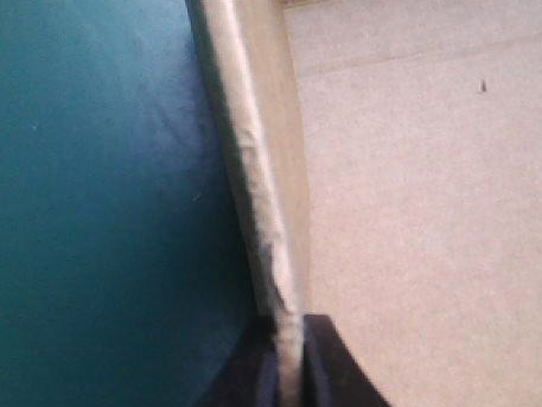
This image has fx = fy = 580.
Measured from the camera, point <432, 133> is 21.3 centimeters away.
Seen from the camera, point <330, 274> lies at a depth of 21.2 centimeters.
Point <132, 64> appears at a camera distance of 20.2 centimeters.
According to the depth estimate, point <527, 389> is 22.2 centimeters from the camera.
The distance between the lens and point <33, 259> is 20.3 centimeters.
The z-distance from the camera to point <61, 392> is 20.6 centimeters.
